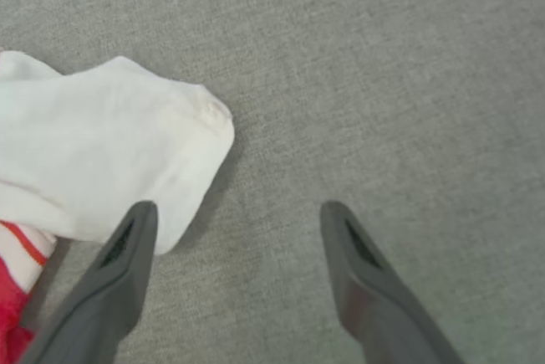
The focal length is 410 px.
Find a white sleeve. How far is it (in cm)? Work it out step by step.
Pixel: (94, 140)
Endpoints: (35, 227), (80, 72)
Size in pixels = √((80 - 35)² + (227 - 72)²) = 161 px
Actual size ≈ 5.9 cm
Distance = focal length × actual size / size in pixels = 410 × 5.9 / 161 = 15.0 cm
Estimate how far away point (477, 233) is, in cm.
13.3
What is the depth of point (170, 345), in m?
0.15
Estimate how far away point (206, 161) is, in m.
0.15
